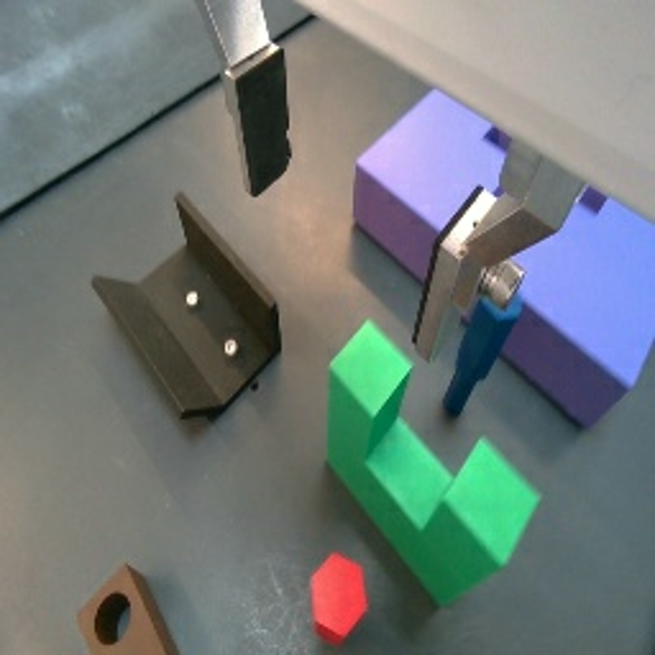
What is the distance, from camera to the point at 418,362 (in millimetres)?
315

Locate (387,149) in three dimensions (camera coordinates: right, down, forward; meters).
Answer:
(0.058, -0.114, 0.341)

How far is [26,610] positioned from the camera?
0.240 meters

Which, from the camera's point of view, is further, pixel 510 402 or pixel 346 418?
pixel 510 402

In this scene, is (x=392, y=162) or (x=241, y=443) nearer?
(x=241, y=443)

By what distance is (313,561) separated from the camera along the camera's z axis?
253 mm

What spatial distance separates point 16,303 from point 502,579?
1.335 feet

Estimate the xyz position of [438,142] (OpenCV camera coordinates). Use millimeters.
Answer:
(104, -121, 347)

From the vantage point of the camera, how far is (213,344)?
12.34 inches

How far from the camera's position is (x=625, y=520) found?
265 millimetres

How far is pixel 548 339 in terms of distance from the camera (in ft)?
0.899

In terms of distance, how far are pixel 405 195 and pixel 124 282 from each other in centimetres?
23.3

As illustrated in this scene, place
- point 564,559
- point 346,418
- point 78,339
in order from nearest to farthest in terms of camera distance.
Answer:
point 346,418, point 564,559, point 78,339

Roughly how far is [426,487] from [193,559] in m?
0.150

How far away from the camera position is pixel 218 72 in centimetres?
47.5

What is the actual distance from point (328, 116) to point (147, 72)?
7.98 inches

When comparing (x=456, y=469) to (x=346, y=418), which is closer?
(x=346, y=418)

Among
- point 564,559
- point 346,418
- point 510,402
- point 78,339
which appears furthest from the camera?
point 78,339

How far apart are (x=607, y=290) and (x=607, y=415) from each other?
7.3 cm

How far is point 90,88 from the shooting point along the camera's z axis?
409 millimetres

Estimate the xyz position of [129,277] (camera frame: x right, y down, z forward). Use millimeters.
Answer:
(-168, -33, 350)

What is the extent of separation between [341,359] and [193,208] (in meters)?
0.181

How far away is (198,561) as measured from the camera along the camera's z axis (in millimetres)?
252
